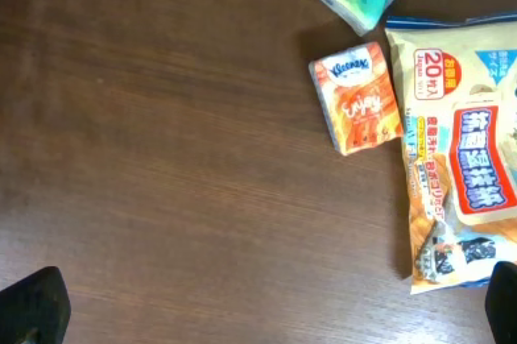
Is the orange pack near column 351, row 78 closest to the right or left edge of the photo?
Right
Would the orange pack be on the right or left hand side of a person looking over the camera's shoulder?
Right
